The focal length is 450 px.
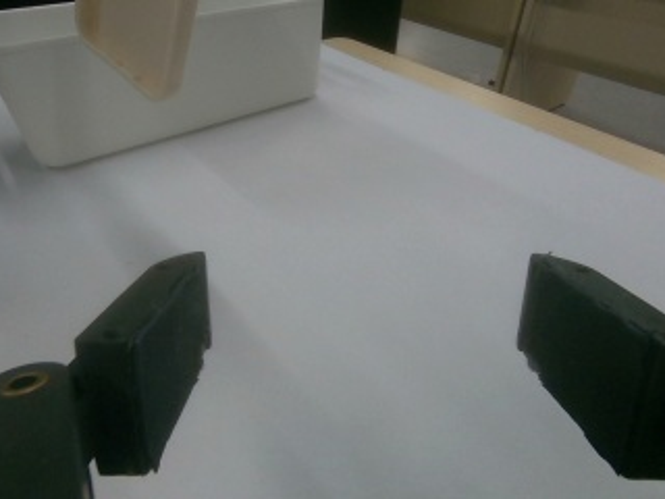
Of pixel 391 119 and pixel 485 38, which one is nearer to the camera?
pixel 391 119

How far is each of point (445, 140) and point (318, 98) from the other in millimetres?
138

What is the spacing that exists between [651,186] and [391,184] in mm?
196

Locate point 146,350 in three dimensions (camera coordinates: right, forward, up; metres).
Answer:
(-0.028, 0.068, -0.015)

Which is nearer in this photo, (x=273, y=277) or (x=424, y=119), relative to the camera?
(x=273, y=277)

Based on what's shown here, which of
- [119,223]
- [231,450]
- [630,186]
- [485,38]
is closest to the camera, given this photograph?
[231,450]

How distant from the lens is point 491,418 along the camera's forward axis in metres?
0.195

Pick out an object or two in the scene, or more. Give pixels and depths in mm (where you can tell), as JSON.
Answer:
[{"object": "bare white counter", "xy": [373, 227], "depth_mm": 297}, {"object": "white bin", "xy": [244, 67], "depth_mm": 383}, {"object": "phone case", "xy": [138, 40]}]

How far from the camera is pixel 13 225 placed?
0.947ft

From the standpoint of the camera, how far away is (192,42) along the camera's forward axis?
13.64 inches

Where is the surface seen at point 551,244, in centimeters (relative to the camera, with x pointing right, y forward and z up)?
(13.8, 28.6, 0.3)

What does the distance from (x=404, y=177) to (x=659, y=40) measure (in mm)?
1434

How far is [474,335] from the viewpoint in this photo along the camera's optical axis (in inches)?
9.04

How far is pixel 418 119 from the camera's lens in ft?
1.382

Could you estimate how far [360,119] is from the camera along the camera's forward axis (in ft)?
1.371

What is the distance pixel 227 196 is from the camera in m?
0.320

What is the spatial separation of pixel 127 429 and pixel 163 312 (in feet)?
0.060

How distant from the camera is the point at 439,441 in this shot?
0.187m
